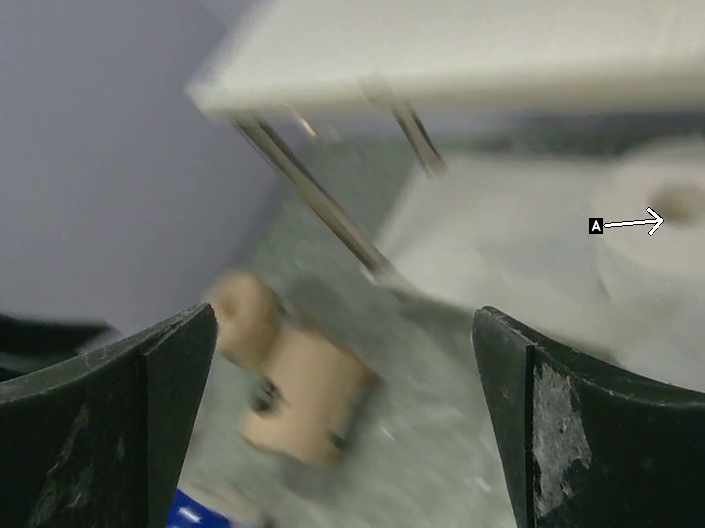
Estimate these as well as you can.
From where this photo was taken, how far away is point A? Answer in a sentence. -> The depth is 11.7 in.
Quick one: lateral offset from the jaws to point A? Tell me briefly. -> 8.3 in to the right, approximately.
